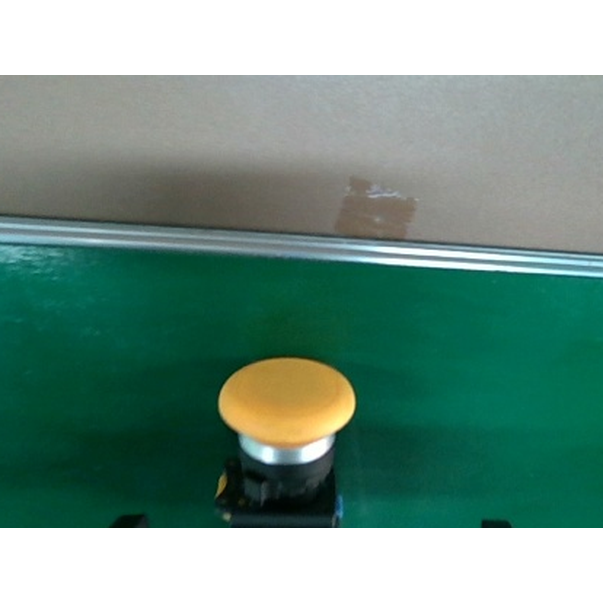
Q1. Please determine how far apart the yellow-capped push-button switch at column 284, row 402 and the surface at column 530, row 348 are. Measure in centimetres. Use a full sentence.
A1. A straight line from the yellow-capped push-button switch at column 284, row 402 to the surface at column 530, row 348 would be 7.9 cm long.

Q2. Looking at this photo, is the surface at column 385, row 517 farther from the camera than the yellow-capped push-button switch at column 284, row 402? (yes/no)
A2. Yes.

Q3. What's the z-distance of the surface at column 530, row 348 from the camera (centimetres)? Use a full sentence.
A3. The surface at column 530, row 348 has a depth from the camera of 17.1 cm.

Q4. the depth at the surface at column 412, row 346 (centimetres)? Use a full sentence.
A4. The distance from the camera to the surface at column 412, row 346 is 17.2 cm.

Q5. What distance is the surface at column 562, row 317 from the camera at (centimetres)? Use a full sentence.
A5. The surface at column 562, row 317 is at a depth of 16.8 cm.

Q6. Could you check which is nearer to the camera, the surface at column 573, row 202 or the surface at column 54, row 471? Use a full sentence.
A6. Comparing the surface at column 573, row 202 and the surface at column 54, row 471, the smaller distance from the camera belongs to the surface at column 54, row 471.

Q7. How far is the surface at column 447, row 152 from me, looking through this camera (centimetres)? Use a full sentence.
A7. The surface at column 447, row 152 has a depth from the camera of 22.3 cm.

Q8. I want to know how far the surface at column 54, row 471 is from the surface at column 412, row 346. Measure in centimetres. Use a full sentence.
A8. In the real scene, the surface at column 54, row 471 and the surface at column 412, row 346 are separated by 12.2 cm, point to point.

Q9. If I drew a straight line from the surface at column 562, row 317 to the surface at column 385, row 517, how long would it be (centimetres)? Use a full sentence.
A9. In the real scene, the surface at column 562, row 317 and the surface at column 385, row 517 are separated by 9.1 cm, point to point.

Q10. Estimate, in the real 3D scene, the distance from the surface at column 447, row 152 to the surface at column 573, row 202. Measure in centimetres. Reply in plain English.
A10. Straight-line distance, the surface at column 447, row 152 to the surface at column 573, row 202: 5.8 cm.

